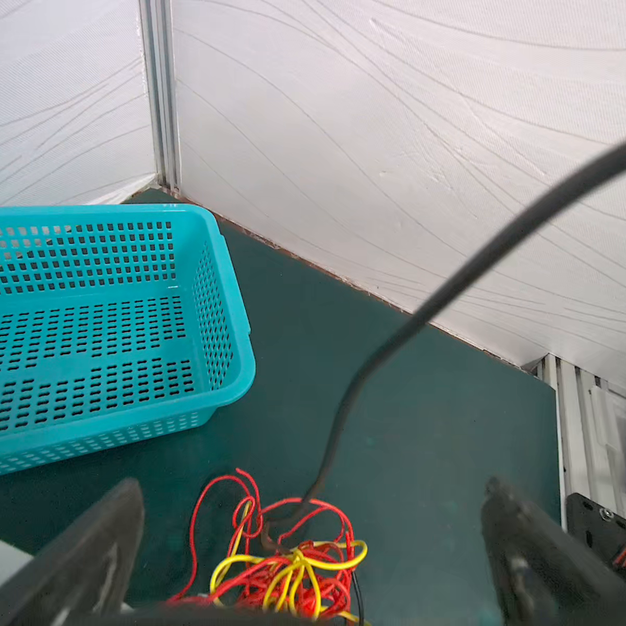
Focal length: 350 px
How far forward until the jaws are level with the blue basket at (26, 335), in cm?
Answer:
27.3 centimeters
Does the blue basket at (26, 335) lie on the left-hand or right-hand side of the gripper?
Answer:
left
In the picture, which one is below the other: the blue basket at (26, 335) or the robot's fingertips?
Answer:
the robot's fingertips
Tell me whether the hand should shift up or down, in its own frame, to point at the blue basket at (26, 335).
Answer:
down
